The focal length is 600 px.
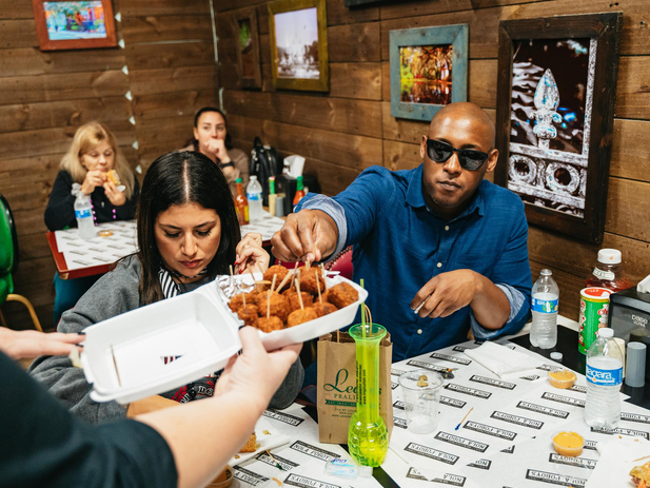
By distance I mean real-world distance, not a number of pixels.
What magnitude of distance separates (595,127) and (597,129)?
1cm

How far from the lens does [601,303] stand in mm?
1963

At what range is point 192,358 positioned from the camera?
4.18 ft

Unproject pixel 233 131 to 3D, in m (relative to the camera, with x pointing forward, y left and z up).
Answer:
(5.63, 0.86, 1.05)

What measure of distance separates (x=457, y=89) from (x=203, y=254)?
4.91ft

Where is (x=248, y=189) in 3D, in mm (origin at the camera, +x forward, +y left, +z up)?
(4021, 513, 366)

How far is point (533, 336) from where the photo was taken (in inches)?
81.2

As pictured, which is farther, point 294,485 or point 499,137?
point 499,137

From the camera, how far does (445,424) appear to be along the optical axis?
5.20 feet

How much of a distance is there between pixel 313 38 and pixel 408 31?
3.50 feet

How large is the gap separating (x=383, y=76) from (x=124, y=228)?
189 centimetres

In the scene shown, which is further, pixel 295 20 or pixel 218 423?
pixel 295 20

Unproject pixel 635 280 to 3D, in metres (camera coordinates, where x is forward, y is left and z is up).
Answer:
(2.19, -1.14, -0.14)

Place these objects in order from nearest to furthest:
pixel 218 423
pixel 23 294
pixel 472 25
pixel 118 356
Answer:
pixel 218 423, pixel 118 356, pixel 472 25, pixel 23 294

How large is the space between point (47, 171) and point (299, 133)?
7.04 feet

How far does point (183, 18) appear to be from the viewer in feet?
17.5

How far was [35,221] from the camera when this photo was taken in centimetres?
494

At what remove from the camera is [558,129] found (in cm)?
231

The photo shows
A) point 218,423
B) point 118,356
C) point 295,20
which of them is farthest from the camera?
point 295,20

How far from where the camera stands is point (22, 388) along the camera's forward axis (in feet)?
2.18

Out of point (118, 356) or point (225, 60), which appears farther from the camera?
point (225, 60)

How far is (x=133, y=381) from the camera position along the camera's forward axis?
3.84 feet

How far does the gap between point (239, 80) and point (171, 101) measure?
2.31 feet
